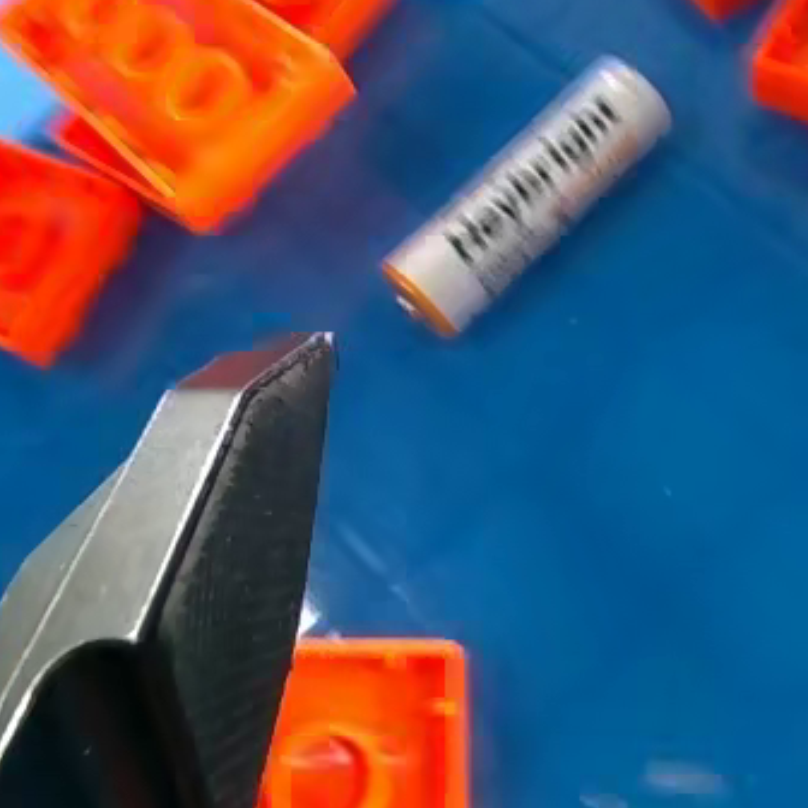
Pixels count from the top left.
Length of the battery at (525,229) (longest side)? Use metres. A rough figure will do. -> Roughly 0.05 metres
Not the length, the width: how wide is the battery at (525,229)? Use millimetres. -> Roughly 16 millimetres
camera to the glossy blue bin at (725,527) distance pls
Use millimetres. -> Roughly 124 millimetres
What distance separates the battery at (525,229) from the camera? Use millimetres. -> Roughly 142 millimetres
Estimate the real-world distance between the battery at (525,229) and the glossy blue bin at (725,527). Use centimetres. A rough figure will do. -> Roughly 5 centimetres
